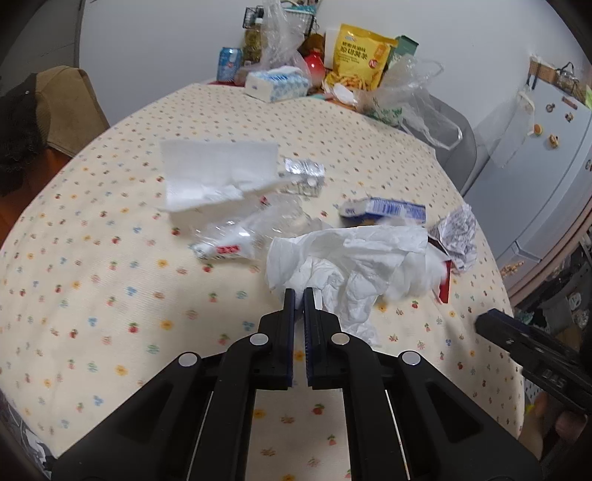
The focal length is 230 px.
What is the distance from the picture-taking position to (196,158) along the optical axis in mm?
157

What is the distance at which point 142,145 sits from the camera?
0.244 m

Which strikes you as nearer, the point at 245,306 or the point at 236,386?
the point at 236,386

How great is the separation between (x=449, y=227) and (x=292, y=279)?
0.196m

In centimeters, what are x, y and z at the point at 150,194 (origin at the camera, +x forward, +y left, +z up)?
(19.2, 14.5, 4.5)

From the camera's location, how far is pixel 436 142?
0.453 meters

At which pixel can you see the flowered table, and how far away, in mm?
(111, 282), 128 mm

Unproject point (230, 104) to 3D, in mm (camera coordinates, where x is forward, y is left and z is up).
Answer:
(391, 133, 274)

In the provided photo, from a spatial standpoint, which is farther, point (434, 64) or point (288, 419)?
point (434, 64)

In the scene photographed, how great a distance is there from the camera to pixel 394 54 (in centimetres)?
62.9

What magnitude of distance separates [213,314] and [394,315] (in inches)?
5.54

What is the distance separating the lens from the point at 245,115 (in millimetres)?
360

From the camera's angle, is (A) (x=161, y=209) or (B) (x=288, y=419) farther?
(A) (x=161, y=209)

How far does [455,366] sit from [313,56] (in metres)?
0.830

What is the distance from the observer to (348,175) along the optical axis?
0.959 feet

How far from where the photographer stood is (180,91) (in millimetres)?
412

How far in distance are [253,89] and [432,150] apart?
1.663 feet

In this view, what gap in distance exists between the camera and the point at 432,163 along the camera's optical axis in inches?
18.04
